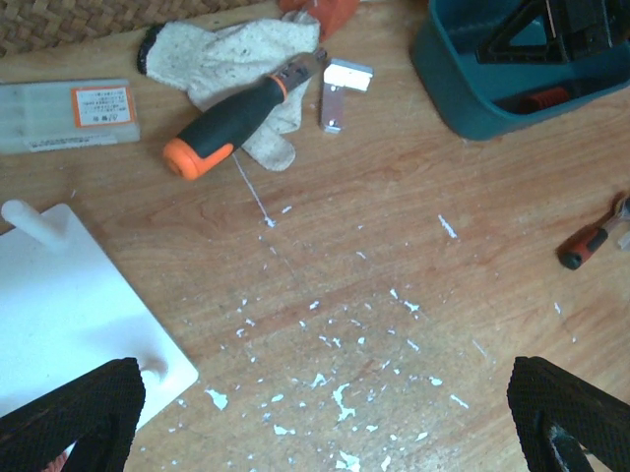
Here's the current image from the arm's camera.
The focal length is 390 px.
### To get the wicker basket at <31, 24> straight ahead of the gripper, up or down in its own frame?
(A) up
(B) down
(A) up

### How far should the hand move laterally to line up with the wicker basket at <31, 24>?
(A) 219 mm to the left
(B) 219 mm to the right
(A) 219 mm to the left

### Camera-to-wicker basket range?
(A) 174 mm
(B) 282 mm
(B) 282 mm

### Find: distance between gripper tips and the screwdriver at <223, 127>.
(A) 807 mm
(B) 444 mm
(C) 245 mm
(C) 245 mm

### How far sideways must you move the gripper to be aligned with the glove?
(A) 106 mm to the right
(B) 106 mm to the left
(B) 106 mm to the left

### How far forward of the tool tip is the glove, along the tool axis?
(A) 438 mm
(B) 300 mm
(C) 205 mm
(B) 300 mm

